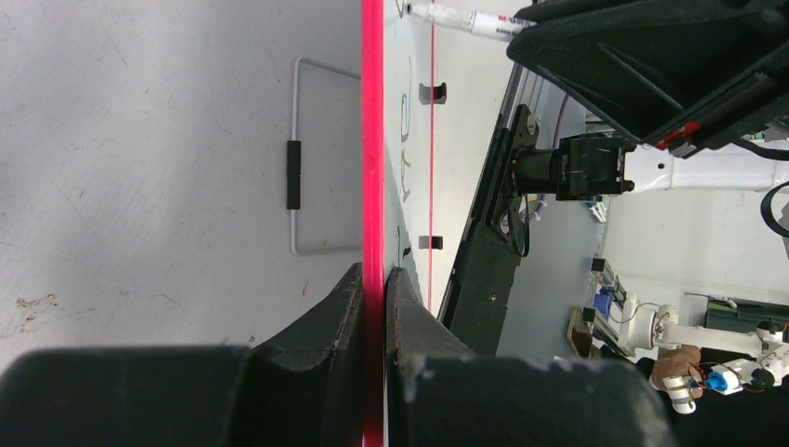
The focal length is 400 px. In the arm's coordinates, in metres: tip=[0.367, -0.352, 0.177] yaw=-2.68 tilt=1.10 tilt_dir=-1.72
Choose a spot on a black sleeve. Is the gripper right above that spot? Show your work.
Black sleeve: pixel (294, 172)
Spot straight below the gripper: (196, 242)
Error right in the image ≈ 0.075 m
Error up in the image ≈ 0.049 m
Image right, in the arm's axes = (cos(yaw), sin(yaw)) = (cos(-2.68), sin(-2.68)) = (-0.895, -0.445)
Image up, in the arm's axes = (-sin(yaw), cos(yaw)) = (0.445, -0.895)
Move = error right · image right + error up · image up = 0.075 · (-0.895, -0.445) + 0.049 · (0.445, -0.895) = (-0.045, -0.077) m
Target = tip + move = (0.367, -0.352) + (-0.045, -0.077) = (0.322, -0.429) m
Length of the move = √((-0.045)² + (-0.077)²) = 0.089 m
Lined up (within 0.02 m)? 0.089 ≥ 0.02, so no
